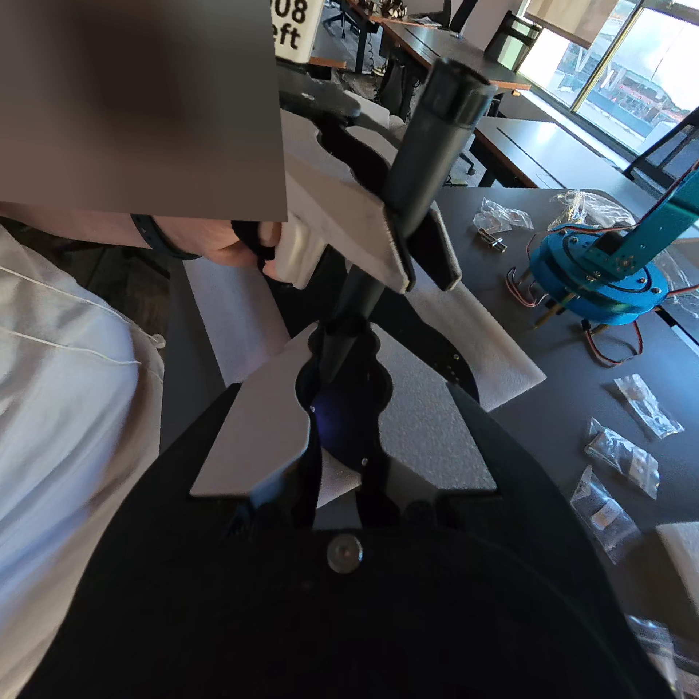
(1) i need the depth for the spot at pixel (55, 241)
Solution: About 1554 mm from the camera.
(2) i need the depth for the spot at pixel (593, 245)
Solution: About 286 mm from the camera.
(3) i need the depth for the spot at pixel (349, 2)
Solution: About 3003 mm from the camera.
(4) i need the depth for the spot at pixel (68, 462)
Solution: About 194 mm from the camera.
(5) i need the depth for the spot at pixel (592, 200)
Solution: About 520 mm from the camera.
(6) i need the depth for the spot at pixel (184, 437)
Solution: About 76 mm from the camera.
